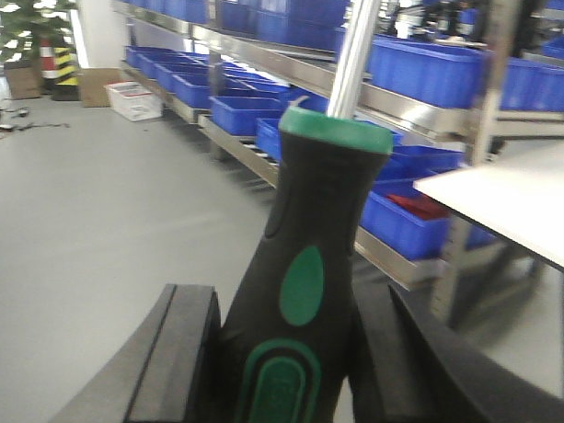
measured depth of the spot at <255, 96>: 3.16 m.
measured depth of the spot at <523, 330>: 1.76 m.
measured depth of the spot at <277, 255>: 0.10 m.
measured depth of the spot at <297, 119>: 0.10 m.
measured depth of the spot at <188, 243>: 2.20 m.
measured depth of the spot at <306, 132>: 0.09 m.
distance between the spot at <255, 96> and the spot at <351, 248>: 3.17 m.
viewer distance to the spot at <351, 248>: 0.11 m.
